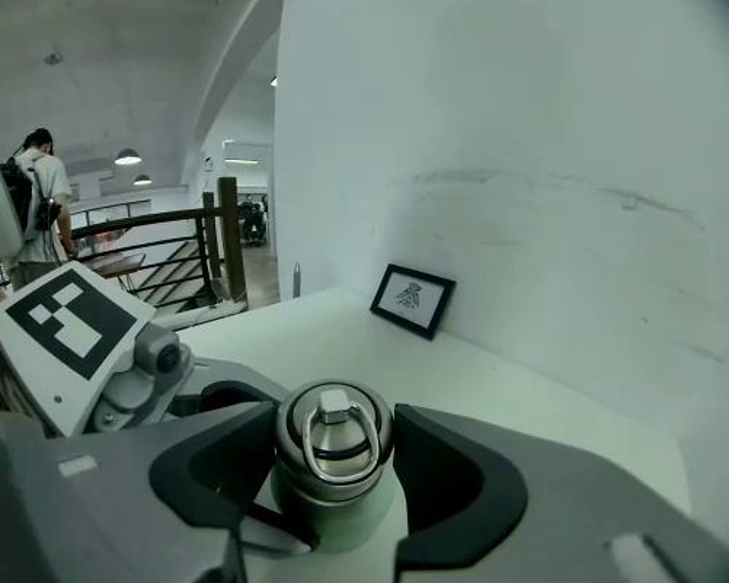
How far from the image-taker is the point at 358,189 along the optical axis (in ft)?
1.610

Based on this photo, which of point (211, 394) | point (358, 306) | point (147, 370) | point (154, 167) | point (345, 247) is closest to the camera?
point (147, 370)

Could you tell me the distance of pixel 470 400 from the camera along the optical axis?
0.260m

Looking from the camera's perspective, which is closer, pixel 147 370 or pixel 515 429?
pixel 147 370

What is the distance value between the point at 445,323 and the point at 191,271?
2.442 metres

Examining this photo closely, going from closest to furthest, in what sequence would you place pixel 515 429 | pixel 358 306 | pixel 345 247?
pixel 515 429
pixel 358 306
pixel 345 247

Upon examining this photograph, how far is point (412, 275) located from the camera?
434mm

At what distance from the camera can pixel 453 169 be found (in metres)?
0.337

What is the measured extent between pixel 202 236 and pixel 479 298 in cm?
217.7

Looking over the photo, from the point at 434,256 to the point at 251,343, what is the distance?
366mm

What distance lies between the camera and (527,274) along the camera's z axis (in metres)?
0.297

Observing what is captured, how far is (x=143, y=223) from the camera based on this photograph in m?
1.113

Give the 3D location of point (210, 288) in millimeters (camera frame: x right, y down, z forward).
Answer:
(-1625, -42, 1987)

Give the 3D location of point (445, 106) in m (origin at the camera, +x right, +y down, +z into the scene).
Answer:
(0.147, -0.316, 0.309)

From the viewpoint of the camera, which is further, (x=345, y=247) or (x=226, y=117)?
(x=226, y=117)

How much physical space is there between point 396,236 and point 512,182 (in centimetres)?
23.5

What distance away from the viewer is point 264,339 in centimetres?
35.6

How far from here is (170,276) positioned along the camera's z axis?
5.772 ft

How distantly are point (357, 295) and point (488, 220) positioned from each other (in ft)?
1.138

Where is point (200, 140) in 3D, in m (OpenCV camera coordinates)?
(-2.377, -2.315, 2.370)

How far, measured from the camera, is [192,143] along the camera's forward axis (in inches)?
94.93

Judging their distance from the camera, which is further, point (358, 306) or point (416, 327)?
point (358, 306)

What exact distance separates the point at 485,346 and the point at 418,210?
27.7 cm
